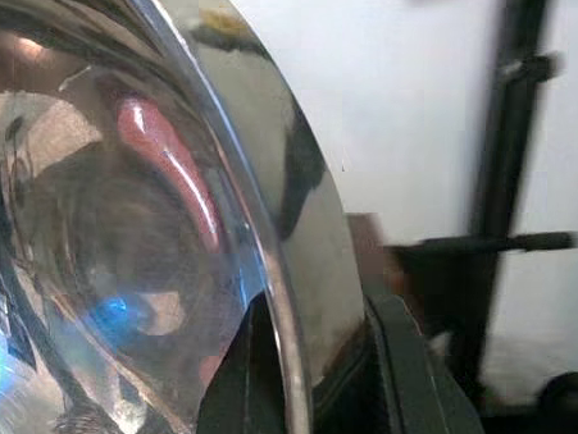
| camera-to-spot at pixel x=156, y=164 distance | 0.113 m |
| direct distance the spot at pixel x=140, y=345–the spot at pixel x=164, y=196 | 0.043 m |
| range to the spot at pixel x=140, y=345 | 0.132 m |
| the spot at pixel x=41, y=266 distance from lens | 0.139 m |
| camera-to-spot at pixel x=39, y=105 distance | 0.121 m |
